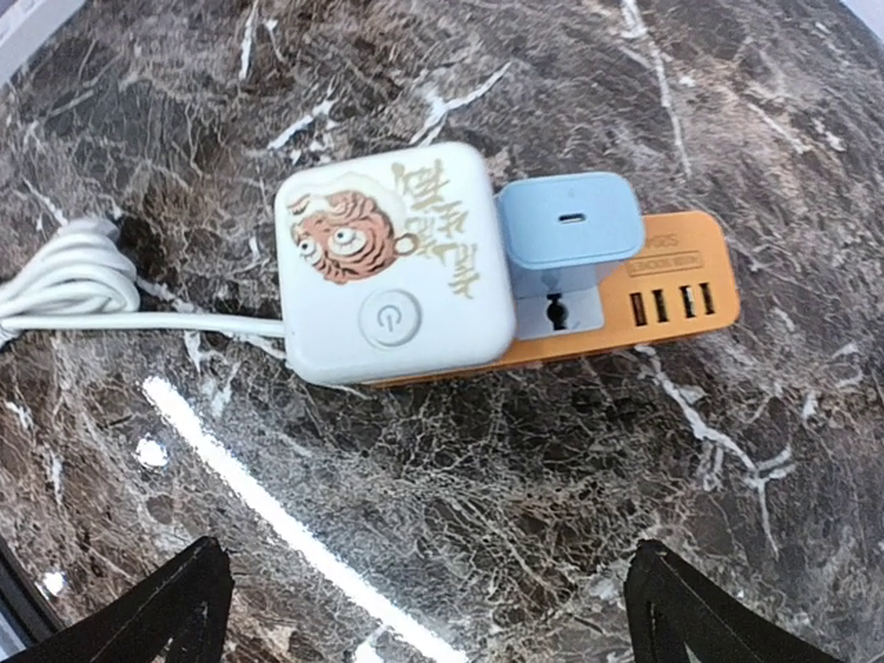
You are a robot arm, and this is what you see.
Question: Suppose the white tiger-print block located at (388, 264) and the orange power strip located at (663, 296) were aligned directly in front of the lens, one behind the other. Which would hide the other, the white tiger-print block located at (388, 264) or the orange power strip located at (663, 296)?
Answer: the white tiger-print block

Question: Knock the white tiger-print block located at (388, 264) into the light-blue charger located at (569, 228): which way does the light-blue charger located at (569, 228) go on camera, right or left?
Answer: right

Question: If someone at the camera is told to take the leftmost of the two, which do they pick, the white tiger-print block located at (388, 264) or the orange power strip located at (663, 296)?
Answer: the white tiger-print block

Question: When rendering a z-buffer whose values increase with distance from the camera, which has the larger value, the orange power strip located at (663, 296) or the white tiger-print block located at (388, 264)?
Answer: the orange power strip

